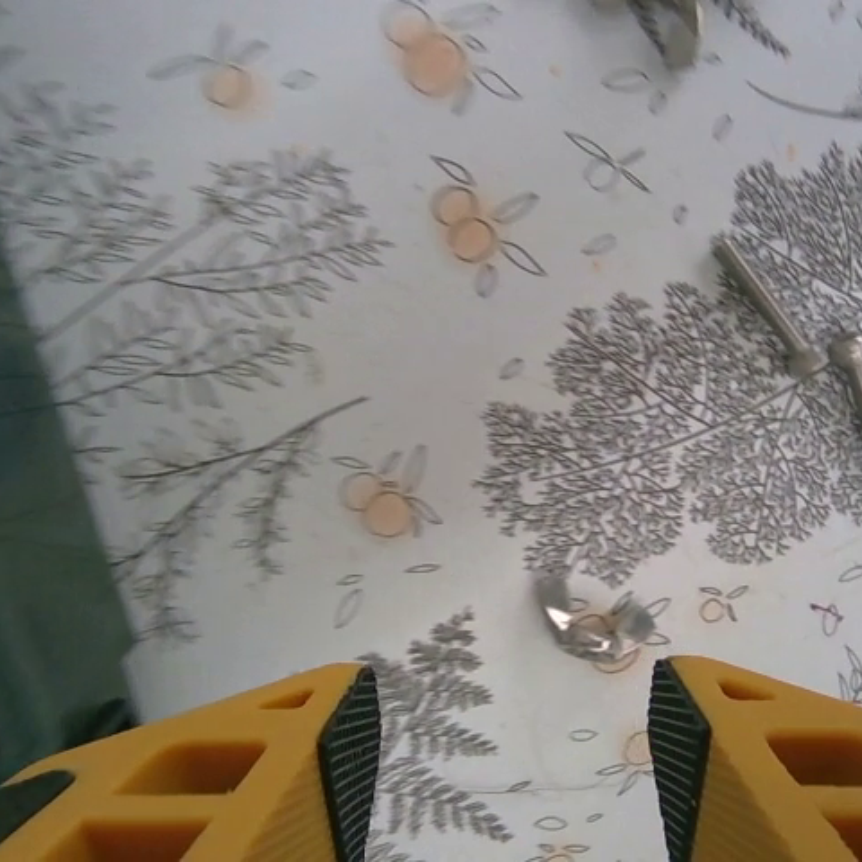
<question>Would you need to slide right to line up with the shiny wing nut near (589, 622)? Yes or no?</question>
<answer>Yes</answer>
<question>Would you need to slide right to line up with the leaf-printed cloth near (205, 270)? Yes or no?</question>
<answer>No</answer>
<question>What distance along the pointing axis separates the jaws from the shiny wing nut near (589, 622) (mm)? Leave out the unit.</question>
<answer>56</answer>
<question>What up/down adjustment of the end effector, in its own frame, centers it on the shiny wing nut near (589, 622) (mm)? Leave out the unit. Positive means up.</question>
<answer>-35</answer>
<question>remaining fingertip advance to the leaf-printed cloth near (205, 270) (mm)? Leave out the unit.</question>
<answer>75</answer>
